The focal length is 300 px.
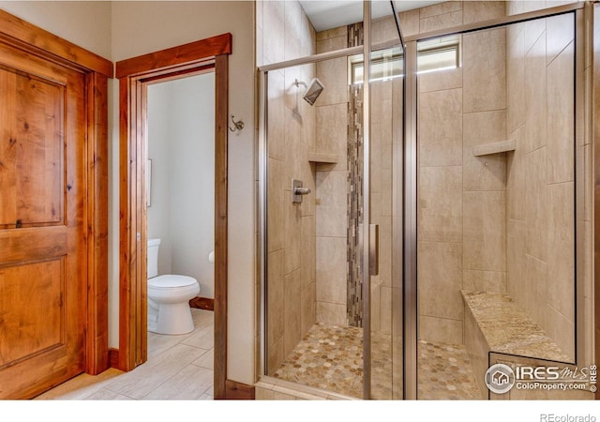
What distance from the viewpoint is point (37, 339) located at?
5.46ft

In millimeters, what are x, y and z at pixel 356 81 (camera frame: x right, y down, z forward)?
(308, -704, 1604)

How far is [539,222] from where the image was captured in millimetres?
1473

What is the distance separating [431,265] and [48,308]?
2.34 m

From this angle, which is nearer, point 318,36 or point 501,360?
point 501,360

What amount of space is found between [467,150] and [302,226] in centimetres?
114

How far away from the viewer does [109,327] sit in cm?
199

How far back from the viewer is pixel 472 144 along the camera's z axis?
1.84 metres

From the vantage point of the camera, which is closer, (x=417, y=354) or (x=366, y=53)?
(x=366, y=53)

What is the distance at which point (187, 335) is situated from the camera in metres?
2.51

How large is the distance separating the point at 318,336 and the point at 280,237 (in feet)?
2.26

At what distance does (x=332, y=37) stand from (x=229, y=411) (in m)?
2.67

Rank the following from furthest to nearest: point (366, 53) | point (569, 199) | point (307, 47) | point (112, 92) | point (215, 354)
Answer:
point (307, 47)
point (112, 92)
point (215, 354)
point (569, 199)
point (366, 53)

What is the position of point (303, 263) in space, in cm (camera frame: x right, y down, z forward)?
(2, 33, 186)

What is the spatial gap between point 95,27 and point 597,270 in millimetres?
2943

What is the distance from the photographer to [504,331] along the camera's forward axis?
57.9 inches

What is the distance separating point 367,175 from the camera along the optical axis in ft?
3.39

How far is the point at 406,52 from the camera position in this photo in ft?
5.26

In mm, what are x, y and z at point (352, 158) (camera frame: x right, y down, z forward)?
(289, -294, 1643)

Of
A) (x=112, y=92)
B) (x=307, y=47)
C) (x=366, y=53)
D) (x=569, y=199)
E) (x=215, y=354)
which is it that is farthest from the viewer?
(x=307, y=47)

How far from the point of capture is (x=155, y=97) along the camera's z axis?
122 inches

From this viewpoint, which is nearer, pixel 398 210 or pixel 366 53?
pixel 366 53

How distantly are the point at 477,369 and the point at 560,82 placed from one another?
145 cm
